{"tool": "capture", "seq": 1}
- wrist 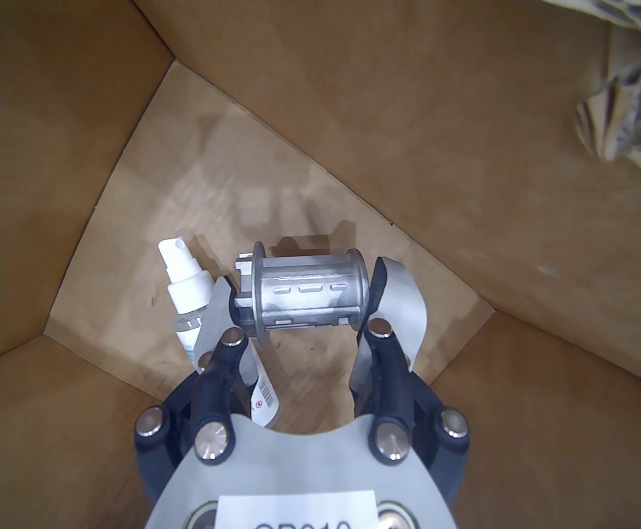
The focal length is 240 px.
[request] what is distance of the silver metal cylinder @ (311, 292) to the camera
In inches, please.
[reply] The camera is 4.4in from the silver metal cylinder @ (311, 292).
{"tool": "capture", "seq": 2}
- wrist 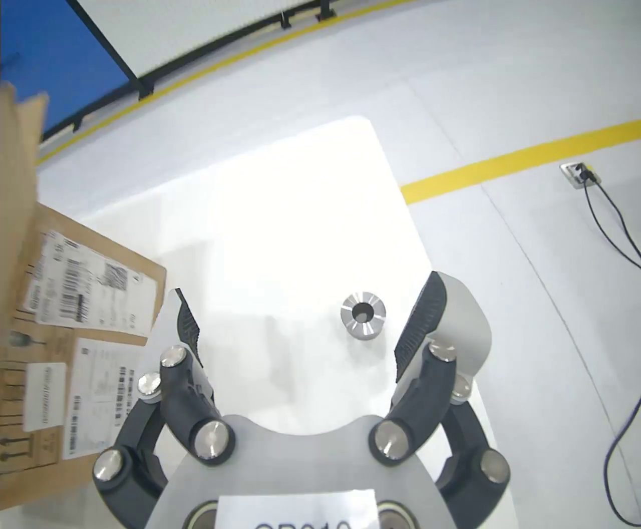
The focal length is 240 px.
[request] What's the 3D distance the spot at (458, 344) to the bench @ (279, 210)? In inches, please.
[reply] Close to 11.5in.
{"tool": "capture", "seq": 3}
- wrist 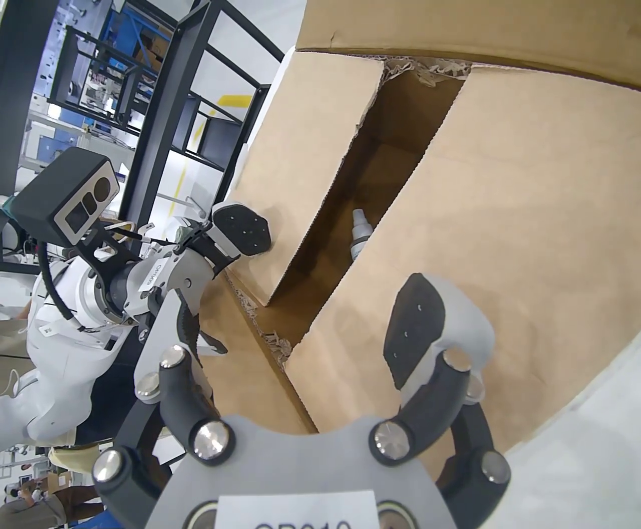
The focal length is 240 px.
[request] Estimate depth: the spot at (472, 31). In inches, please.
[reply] It's 4.6in away.
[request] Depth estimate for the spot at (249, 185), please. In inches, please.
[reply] Maybe 10.4in.
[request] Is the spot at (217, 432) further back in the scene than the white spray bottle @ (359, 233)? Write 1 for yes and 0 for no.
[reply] 0
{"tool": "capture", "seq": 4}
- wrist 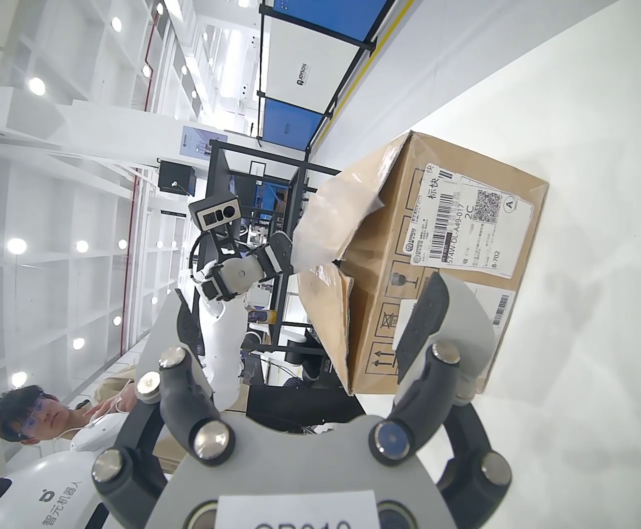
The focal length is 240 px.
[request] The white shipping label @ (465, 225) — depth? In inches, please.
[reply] Looks like 8.6in.
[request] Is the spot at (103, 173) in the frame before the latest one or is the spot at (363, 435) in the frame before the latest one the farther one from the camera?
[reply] The spot at (103, 173) in the frame before the latest one, by depth.
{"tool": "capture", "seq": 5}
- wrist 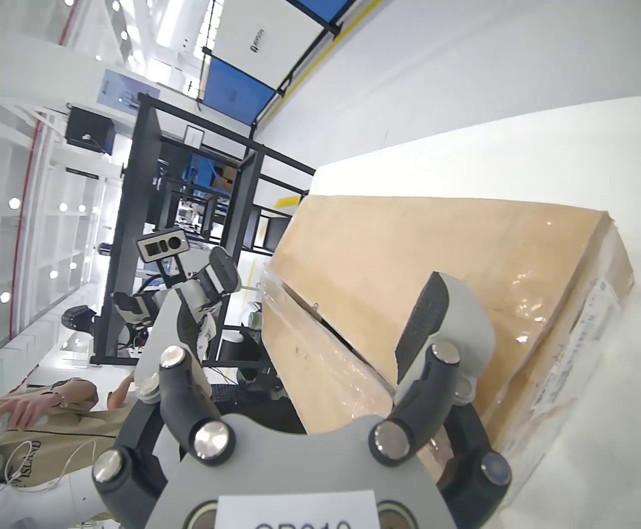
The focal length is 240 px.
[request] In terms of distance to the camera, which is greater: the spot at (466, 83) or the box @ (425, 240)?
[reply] the spot at (466, 83)
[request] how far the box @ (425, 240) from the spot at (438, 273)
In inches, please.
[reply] Roughly 2.4in in a straight line.
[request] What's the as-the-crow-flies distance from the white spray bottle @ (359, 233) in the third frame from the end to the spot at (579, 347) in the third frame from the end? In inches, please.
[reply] Somewhere around 8.9in.
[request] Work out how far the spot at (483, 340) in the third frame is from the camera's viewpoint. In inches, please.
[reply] The camera is 2.9in from the spot at (483, 340) in the third frame.
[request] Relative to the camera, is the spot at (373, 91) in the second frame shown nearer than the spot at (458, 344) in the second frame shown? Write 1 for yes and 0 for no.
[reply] 0
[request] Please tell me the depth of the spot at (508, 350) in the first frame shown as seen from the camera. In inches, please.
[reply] The camera is 6.7in from the spot at (508, 350) in the first frame shown.
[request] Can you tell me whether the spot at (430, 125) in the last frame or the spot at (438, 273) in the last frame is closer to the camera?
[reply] It looks like the spot at (438, 273) in the last frame is nearer.
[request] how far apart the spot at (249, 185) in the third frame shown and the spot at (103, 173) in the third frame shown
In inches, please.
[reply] Best guess: 5.0in.
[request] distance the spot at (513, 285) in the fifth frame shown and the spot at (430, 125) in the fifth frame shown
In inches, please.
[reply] About 52.6in.
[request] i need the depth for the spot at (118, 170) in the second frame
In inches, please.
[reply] That's 60.0in.
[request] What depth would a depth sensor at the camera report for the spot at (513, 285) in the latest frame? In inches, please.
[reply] Somewhere near 4.5in.
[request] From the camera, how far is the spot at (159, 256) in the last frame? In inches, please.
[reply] 13.4in or so.
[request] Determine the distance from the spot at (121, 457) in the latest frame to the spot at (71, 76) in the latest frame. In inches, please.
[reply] Roughly 190.2in in a straight line.
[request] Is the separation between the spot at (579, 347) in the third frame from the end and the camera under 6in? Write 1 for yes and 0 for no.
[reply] 1
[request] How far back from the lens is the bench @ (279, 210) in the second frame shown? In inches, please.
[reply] 13.2in or so.
